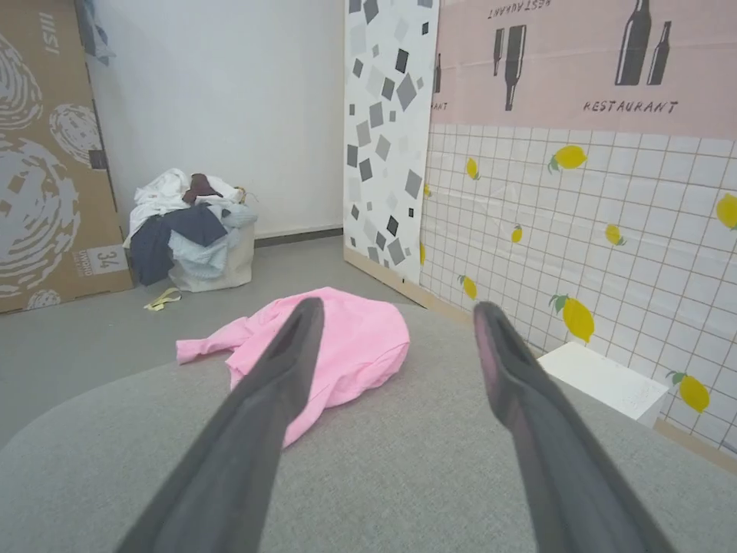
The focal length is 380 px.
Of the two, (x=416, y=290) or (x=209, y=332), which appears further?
(x=416, y=290)

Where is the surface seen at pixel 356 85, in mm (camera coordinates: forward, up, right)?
(1458, 739, -47)

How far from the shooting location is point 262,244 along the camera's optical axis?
2074 mm

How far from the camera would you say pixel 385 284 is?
5.192 ft

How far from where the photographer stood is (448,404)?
1.171 feet

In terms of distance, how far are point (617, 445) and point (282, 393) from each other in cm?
35.4

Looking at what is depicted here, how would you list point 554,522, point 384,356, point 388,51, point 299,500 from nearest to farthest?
point 554,522 < point 299,500 < point 384,356 < point 388,51

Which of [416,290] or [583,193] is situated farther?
[416,290]

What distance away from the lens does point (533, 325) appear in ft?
3.270

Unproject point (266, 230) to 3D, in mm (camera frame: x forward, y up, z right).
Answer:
(2037, 243, -543)

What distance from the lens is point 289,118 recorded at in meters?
1.892

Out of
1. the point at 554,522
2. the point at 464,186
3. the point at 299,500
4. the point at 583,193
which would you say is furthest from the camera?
the point at 464,186

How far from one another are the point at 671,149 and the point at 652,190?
0.080m

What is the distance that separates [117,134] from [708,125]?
1.902 metres

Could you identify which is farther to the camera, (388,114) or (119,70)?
(119,70)

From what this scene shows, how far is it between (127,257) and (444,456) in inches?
64.13

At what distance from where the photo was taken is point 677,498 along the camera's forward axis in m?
0.265

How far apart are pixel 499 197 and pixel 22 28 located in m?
1.555

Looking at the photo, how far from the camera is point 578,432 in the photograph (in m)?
0.066

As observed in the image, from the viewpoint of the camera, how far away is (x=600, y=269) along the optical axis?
0.816m

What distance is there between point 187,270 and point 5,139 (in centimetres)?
69.6

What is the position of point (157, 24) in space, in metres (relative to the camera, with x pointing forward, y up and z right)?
(1.499, 1.004, -0.841)

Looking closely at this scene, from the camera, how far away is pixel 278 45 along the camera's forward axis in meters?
1.744
